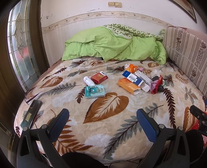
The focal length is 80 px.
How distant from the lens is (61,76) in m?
0.453

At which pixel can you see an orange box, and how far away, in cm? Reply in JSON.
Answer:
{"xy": [128, 85], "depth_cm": 32.5}

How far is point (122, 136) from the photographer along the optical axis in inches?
7.07

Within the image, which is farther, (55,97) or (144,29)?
(144,29)

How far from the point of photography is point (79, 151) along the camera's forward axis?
151 millimetres

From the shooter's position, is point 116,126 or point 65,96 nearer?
point 116,126

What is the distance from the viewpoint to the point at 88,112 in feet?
0.808

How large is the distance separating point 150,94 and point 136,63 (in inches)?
15.57

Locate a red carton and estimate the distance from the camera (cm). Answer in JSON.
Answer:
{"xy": [99, 77], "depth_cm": 39.7}

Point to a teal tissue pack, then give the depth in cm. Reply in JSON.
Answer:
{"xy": [95, 91], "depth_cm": 30.8}

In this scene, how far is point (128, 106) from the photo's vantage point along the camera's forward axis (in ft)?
0.857

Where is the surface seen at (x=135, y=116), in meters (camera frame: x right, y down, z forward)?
(0.100, 0.094, 0.224)

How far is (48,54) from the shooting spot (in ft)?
3.054

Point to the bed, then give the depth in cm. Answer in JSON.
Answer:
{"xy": [72, 130], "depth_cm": 19.5}

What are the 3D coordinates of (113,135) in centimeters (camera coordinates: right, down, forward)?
(2.7, 13.3, 18.4)

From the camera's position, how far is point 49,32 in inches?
29.90

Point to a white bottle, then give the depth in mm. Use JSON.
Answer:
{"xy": [88, 81], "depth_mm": 362}

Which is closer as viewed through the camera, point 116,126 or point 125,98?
point 116,126

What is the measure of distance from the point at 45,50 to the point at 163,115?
1398 mm

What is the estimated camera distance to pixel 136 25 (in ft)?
2.441

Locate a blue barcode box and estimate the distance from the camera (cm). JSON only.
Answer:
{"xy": [133, 78], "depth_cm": 34.5}

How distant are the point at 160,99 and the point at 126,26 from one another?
34.65 inches

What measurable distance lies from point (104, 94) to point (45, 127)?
24.7cm
